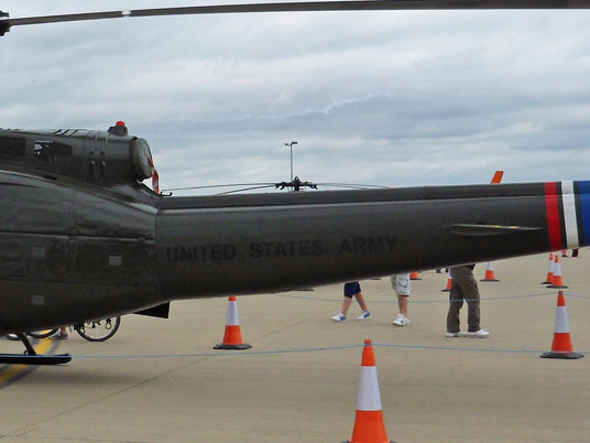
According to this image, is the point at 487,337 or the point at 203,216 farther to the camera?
the point at 487,337

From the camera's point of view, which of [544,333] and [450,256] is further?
[544,333]

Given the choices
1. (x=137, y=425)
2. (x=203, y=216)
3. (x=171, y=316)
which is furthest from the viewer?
(x=171, y=316)

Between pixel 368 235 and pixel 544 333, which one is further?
pixel 544 333

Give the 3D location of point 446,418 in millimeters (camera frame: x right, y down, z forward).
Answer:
(1322, 1716, 8806)

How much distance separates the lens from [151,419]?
28.5 feet

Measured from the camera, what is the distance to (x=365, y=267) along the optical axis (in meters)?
9.78

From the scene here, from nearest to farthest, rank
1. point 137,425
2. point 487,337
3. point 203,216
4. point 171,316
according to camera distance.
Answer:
point 137,425, point 203,216, point 487,337, point 171,316

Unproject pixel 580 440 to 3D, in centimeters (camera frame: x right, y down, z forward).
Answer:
(223, 170, 790)

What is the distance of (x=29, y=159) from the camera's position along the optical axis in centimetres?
1069

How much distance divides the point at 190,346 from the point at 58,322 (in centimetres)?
371

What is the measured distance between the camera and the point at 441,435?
8090 millimetres

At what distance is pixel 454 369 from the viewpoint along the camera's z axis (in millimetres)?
11571

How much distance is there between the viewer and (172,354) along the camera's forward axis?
12581 mm

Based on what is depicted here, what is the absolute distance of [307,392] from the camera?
10043 mm

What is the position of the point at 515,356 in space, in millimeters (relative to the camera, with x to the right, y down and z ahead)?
(2812, 1715, 12824)

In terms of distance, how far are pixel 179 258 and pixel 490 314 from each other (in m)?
9.63

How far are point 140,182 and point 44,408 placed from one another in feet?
9.06

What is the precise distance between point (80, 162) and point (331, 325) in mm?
6899

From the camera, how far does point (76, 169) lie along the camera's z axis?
10.7 m

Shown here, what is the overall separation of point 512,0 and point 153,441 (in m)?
4.69

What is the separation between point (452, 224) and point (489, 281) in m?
18.0

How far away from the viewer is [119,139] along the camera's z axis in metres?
10.6
